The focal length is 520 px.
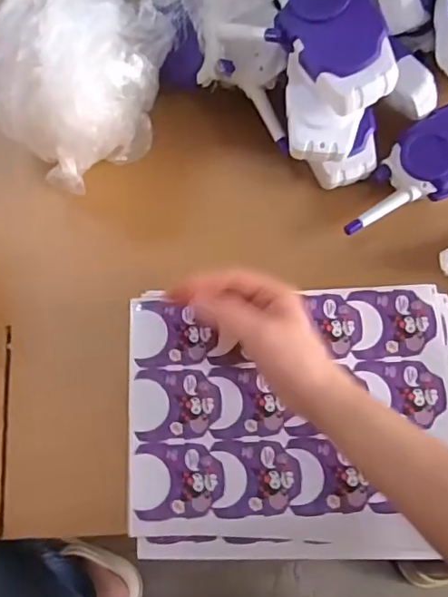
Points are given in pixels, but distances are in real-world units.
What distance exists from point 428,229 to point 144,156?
0.263m

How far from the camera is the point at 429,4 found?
17.80 inches

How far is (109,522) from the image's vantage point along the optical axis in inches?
16.55

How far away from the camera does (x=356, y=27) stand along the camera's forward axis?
0.405 meters

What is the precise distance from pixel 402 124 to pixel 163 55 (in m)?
0.219

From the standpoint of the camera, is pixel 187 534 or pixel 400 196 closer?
pixel 187 534

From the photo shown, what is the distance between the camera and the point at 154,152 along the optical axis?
19.65 inches

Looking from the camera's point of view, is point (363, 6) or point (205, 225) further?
point (205, 225)

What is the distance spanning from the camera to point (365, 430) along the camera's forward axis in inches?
13.22

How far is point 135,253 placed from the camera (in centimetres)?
47.7

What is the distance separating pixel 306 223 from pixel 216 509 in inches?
10.18

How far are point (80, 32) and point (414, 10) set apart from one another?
0.261 meters

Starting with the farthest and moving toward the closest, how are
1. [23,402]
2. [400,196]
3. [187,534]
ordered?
[400,196] > [23,402] > [187,534]

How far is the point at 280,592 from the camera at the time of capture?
2.471 ft

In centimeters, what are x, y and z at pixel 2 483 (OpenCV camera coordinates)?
(-17.9, 14.9, 39.8)

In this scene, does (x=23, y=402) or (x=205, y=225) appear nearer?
(x=23, y=402)

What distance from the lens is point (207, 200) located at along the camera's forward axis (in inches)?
19.21

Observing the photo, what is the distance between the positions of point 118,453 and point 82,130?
0.267 metres

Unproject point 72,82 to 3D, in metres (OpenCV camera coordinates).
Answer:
(-0.112, -0.156, 0.396)

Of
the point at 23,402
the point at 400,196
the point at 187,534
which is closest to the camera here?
the point at 187,534

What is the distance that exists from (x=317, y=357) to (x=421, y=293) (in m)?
0.146

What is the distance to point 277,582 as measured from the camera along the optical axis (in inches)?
29.92

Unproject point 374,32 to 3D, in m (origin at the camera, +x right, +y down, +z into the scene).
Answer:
(0.107, -0.189, 0.403)
